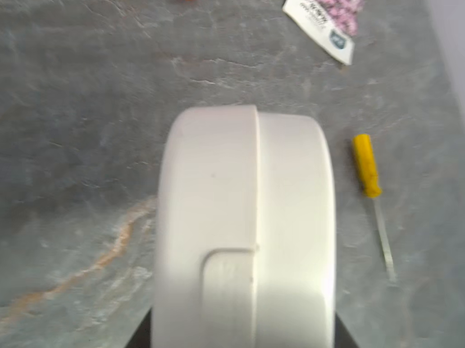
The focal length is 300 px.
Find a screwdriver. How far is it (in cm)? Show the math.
Position in the image: (364, 155)
Edges: (359, 134), (392, 282)
Apparent span = √((392 − 359)² + (282 − 134)²) = 152 px
Physical span ≈ 16.5 cm
Distance = focal length × physical span ÷ apparent span = 300 × 16.5 ÷ 152 = 32.6 cm
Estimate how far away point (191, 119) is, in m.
0.077
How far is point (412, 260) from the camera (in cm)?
37.9
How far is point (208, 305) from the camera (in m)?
0.061
